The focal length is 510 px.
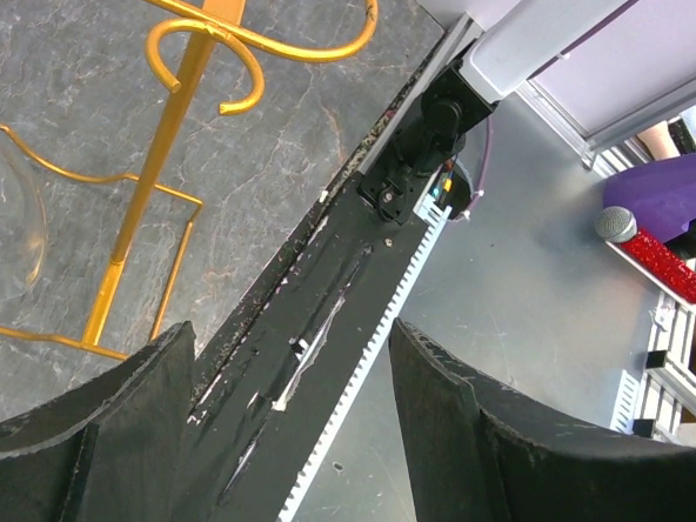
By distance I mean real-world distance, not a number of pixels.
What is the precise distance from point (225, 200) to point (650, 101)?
659 millimetres

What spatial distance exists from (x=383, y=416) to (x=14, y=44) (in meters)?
0.502

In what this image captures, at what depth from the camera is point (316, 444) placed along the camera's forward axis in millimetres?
476

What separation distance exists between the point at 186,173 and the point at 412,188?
0.882ft

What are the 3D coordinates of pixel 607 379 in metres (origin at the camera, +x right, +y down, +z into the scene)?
(0.347, 0.160, 0.715)

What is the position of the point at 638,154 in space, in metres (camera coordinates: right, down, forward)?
(0.503, -0.185, 0.935)

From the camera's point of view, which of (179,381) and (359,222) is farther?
(359,222)

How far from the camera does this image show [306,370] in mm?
492

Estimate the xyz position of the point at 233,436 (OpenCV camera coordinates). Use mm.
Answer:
(-102, 155, 439)

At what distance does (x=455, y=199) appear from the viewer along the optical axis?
26.39 inches

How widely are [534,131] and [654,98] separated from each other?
16.9 centimetres

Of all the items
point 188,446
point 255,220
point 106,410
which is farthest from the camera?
point 255,220

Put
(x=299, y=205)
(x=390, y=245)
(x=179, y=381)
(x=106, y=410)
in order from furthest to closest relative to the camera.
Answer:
1. (x=390, y=245)
2. (x=299, y=205)
3. (x=179, y=381)
4. (x=106, y=410)

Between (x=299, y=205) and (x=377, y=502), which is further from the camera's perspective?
(x=299, y=205)

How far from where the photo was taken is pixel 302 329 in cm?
50.4

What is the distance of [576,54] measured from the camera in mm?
781

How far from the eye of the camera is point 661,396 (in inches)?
29.98

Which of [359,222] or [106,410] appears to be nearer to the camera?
[106,410]

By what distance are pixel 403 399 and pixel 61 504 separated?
0.287 ft

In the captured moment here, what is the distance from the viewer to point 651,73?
761 mm

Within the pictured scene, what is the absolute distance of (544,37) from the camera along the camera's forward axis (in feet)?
1.490

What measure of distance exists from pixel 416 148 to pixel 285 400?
12.55 inches

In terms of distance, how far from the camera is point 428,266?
61.3 cm
